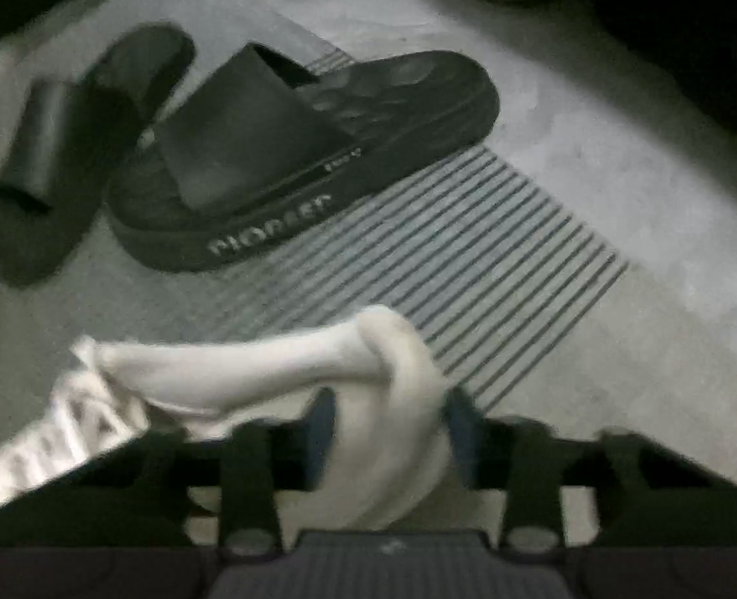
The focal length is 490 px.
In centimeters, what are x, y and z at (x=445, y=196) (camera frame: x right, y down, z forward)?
(4.7, -6.3, 28.8)

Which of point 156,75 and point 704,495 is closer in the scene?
point 704,495

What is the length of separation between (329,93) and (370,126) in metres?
0.03

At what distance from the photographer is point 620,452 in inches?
3.20

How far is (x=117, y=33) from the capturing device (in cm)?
43.1

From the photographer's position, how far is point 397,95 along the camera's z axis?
30.4cm

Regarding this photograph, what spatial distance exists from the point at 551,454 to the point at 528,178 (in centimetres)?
24.4

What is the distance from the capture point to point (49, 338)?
0.865ft

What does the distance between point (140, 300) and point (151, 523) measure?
0.23 m

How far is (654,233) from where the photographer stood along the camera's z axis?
269mm

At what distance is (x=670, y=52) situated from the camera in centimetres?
34.7

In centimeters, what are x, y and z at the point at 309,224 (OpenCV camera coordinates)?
(-3.5, -4.5, 28.6)

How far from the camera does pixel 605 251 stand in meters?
0.26

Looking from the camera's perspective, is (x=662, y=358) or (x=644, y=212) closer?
(x=662, y=358)

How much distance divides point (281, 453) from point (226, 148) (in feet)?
0.72

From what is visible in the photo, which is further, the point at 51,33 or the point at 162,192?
the point at 51,33

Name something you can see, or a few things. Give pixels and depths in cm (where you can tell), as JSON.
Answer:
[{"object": "white sneaker", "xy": [269, 376]}, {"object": "striped floor grate", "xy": [496, 259], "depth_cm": 26.5}]

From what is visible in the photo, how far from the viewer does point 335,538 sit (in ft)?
0.21
